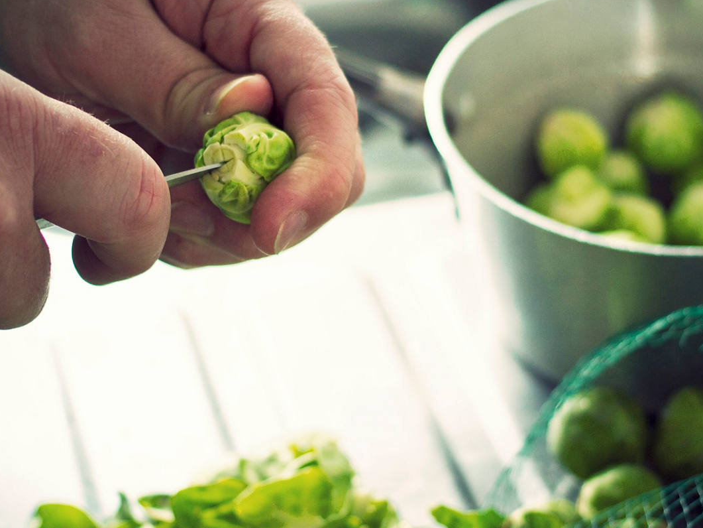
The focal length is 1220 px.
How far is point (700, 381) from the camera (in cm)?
48.6
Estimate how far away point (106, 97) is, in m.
0.409
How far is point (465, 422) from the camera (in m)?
0.519
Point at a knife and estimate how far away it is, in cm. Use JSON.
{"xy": [168, 180], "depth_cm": 34.9}
